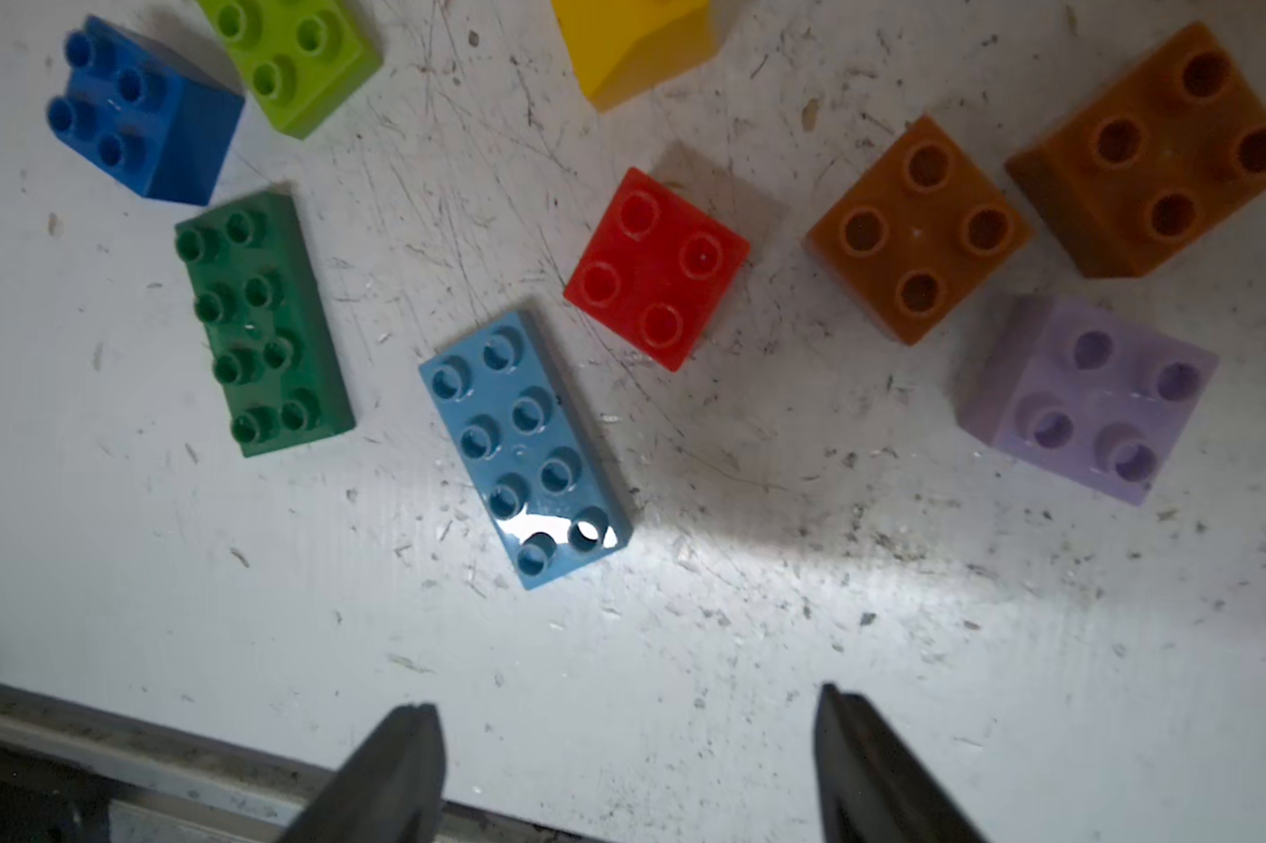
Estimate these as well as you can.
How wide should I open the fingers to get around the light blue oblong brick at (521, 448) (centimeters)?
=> Approximately 3.3 cm.
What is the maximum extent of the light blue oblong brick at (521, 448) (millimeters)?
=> It's 65 mm long.
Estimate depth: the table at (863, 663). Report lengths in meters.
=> The table at (863, 663) sits about 0.160 m away.
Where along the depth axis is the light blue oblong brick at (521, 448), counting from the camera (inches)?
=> Maybe 6.3 in.
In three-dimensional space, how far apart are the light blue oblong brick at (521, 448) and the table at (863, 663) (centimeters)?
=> Approximately 10.4 cm.
